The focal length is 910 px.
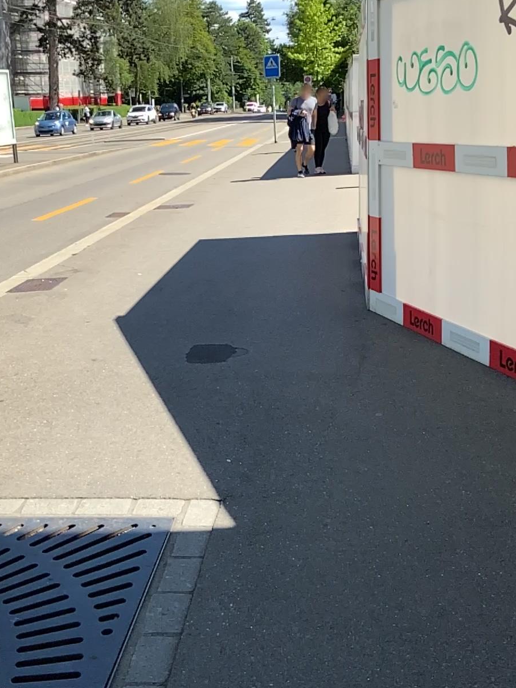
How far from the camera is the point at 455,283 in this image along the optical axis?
501 cm

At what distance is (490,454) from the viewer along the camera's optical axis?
362 cm

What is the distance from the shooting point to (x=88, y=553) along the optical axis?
3058 millimetres

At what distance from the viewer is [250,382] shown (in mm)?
4722

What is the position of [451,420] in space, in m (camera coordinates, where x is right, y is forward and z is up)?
(0.85, 4.03, -0.33)

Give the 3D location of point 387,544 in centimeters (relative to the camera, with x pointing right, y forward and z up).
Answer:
(41, 296, -64)

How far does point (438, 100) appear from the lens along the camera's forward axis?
16.1ft

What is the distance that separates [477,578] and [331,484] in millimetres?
812

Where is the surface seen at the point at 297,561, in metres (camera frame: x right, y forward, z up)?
(0.12, 2.89, -0.67)

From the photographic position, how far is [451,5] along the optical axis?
15.1 ft

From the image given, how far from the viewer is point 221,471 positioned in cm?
363

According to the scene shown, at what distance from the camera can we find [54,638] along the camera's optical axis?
257cm

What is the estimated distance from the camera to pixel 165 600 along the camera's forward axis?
2737 millimetres
